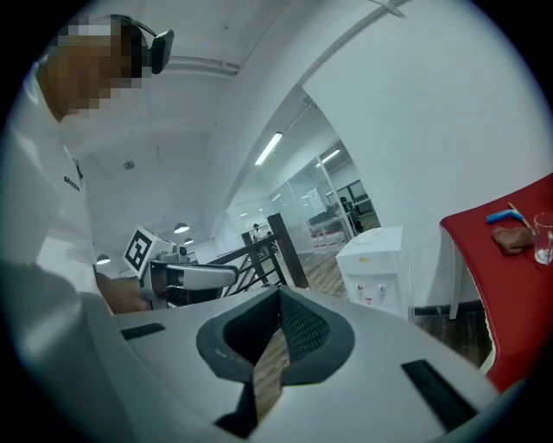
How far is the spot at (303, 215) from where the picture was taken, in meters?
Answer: approx. 3.679 meters
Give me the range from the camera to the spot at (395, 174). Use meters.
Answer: approx. 0.608 meters
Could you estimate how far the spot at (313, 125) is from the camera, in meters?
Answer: approx. 2.563 meters
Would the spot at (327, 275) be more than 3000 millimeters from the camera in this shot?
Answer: nope
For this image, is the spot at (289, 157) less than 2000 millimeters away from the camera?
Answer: nope
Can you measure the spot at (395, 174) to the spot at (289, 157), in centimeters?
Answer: approx. 317.7 centimeters
